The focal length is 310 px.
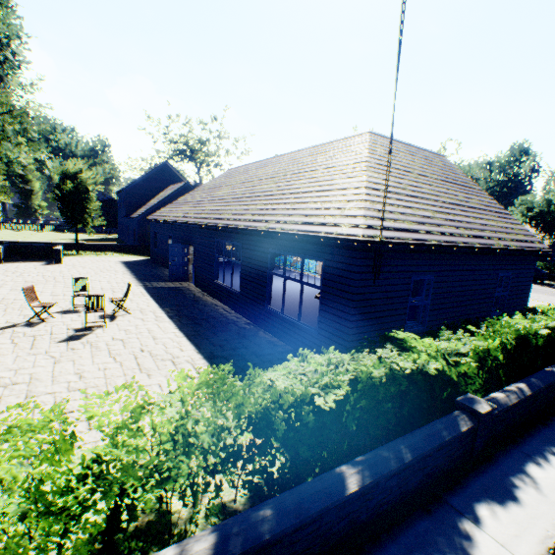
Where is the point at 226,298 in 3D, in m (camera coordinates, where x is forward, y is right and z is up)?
(13.86, -2.23, -0.90)

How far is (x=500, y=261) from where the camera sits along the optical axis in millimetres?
10826

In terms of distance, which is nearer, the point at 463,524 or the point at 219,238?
the point at 463,524

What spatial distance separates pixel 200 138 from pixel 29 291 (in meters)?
52.5

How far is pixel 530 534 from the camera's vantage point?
3721mm

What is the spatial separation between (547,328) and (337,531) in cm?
765

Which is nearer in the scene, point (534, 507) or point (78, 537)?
point (78, 537)

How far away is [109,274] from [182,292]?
6445 millimetres

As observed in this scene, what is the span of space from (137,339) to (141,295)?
231 inches

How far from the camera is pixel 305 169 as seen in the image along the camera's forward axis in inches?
536

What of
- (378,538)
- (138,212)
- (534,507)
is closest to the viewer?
(378,538)

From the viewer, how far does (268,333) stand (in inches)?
422

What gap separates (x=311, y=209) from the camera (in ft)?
31.3

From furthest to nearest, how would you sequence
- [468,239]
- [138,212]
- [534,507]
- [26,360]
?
1. [138,212]
2. [468,239]
3. [26,360]
4. [534,507]

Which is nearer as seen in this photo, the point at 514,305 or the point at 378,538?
the point at 378,538

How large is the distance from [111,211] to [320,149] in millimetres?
56787

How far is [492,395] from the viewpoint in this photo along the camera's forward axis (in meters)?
5.70

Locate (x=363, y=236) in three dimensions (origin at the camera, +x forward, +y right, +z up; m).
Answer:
(6.87, 1.91, 0.91)

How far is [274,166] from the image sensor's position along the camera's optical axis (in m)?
17.6

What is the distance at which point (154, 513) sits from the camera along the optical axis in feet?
12.8

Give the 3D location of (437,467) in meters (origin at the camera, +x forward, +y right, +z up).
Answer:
(4.47, 2.35, -2.77)

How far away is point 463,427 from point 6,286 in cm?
1842

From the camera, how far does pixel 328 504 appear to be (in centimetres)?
324
